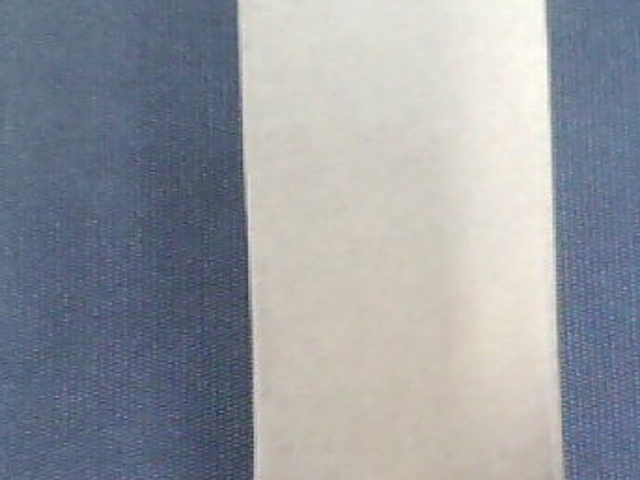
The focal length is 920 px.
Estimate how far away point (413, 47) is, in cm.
13.6
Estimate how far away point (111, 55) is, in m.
0.309
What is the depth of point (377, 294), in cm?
13.1
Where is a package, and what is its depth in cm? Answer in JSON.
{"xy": [407, 357], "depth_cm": 12.9}
